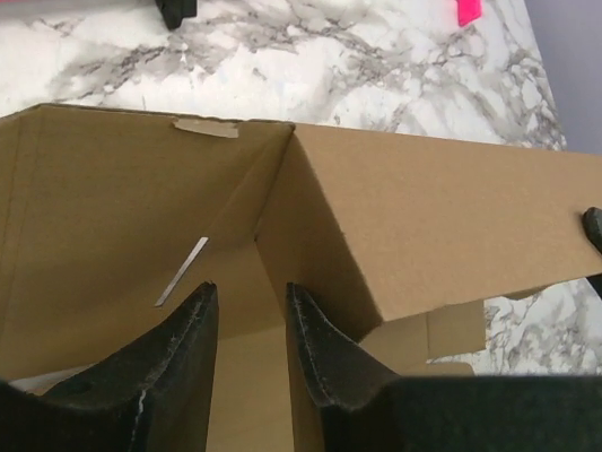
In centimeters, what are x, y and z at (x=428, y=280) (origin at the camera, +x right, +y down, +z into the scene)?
(3.3, 1.4, 13.0)

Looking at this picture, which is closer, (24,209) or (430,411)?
(430,411)

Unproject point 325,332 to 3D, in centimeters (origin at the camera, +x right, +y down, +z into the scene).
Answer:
(0.5, 2.2, 10.2)

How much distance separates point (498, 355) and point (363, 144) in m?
0.405

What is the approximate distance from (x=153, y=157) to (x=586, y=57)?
29.68 inches

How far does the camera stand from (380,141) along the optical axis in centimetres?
16.4

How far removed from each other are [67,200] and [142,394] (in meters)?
0.080

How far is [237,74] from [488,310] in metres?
0.334

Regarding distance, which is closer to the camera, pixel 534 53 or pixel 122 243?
pixel 122 243

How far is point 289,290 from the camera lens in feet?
0.447

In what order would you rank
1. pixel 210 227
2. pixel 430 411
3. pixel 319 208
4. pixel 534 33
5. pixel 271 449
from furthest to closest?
pixel 534 33, pixel 271 449, pixel 210 227, pixel 319 208, pixel 430 411

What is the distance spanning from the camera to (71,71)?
26.9cm

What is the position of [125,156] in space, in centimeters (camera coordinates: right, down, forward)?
(-4.6, -1.8, 12.5)

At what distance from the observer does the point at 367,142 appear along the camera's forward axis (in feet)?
0.524

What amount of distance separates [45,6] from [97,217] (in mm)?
196

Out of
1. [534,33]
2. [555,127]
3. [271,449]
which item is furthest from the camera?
[534,33]

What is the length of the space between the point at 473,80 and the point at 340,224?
0.506 metres

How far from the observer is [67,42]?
0.887ft

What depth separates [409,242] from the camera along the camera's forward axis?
0.449 ft

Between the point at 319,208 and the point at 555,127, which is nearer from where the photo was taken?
the point at 319,208

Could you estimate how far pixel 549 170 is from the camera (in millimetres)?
213

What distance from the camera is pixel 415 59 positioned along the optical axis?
0.499 meters

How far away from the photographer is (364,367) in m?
0.084
